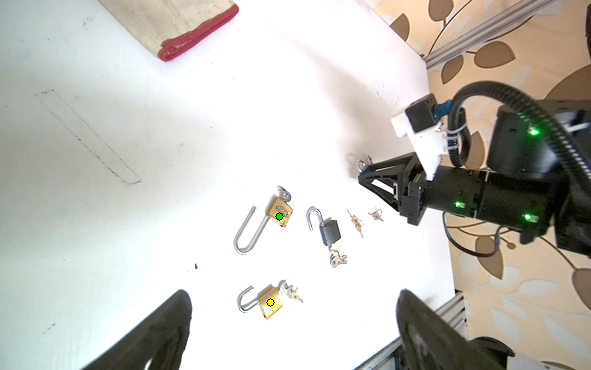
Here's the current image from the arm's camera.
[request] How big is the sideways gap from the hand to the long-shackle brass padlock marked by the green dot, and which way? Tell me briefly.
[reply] Should be 0.7 in to the left.
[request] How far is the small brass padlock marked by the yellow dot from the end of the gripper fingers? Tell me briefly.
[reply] Close to 6.7 in.
